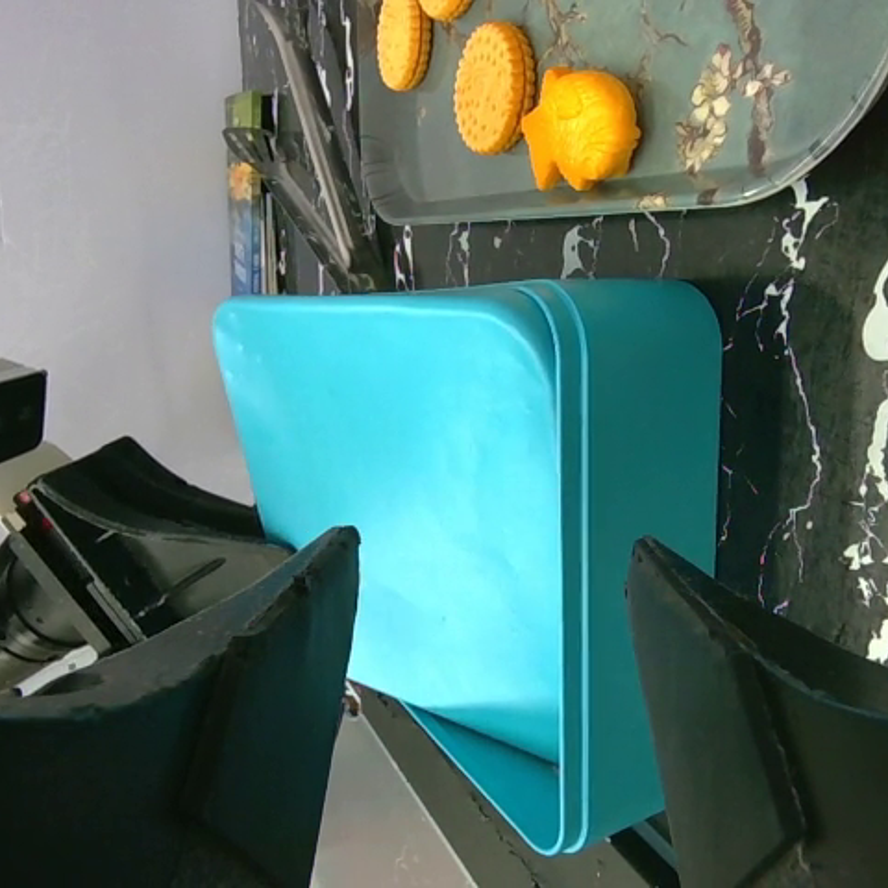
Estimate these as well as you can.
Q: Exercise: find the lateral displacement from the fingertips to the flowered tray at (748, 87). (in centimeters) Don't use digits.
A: right seven centimetres
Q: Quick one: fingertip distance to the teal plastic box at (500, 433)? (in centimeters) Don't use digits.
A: seven centimetres
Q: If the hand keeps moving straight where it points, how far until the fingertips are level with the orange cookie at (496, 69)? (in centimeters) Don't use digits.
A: twenty-one centimetres
